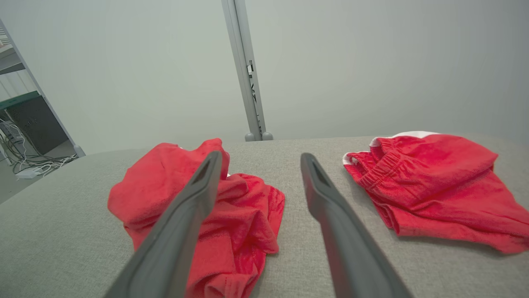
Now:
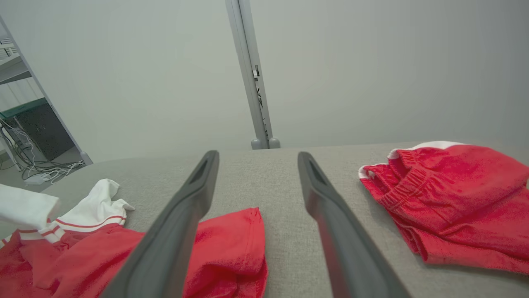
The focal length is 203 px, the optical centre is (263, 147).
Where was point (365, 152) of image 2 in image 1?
[351, 143]
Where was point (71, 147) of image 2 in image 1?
[64, 140]
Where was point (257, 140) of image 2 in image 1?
[250, 134]
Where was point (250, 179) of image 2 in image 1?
[242, 167]
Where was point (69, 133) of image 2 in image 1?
[62, 126]
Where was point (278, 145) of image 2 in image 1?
[271, 138]
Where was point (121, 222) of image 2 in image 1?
hidden
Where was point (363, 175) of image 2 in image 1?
[347, 162]
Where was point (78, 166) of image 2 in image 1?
[70, 160]
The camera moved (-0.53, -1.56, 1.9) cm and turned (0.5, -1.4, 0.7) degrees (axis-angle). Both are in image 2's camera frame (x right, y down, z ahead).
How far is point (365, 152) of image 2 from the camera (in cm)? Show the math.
Same point in image 1: (351, 143)
Lens distortion: small
With the camera's turn undone = (351, 143) rotated by (-0.5, 1.4, -0.7) degrees = (357, 144)
Parallax in x = 357 − 365 = -8 px, too small to triangulate
Depth ≈ 36.8 cm
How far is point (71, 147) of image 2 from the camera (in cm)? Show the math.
Same point in image 1: (64, 140)
Lens distortion: too large to triangulate
Depth ≈ 206.5 cm
